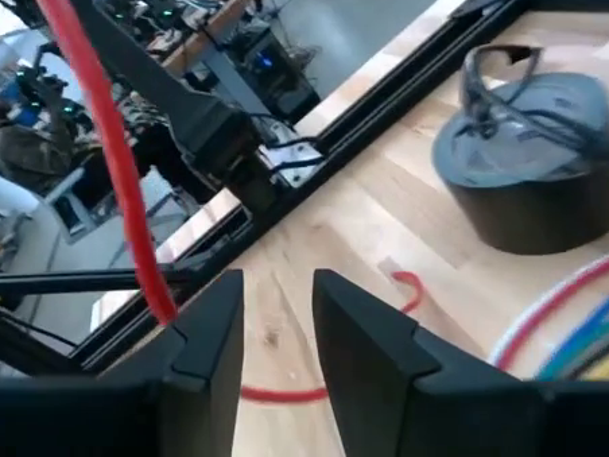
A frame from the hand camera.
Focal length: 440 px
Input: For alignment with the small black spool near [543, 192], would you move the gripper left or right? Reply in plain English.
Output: To bring the tool in line with the small black spool, nudge it right.
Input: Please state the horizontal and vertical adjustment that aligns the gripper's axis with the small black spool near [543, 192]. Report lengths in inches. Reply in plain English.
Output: In the gripper's frame, pointing the fingers straight at the small black spool near [543, 192] calls for a shift of 6.6 inches right and 0.9 inches down.
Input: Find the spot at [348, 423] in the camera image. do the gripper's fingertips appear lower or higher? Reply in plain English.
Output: In the camera image, the gripper's fingertips appear higher than the spot at [348, 423].
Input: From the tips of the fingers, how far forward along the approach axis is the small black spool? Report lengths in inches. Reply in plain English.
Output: The approach-axis offset between the TCP and the small black spool is 5.8 inches.
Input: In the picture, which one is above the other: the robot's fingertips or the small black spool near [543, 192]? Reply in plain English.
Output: In the picture, the small black spool near [543, 192] is above the robot's fingertips.
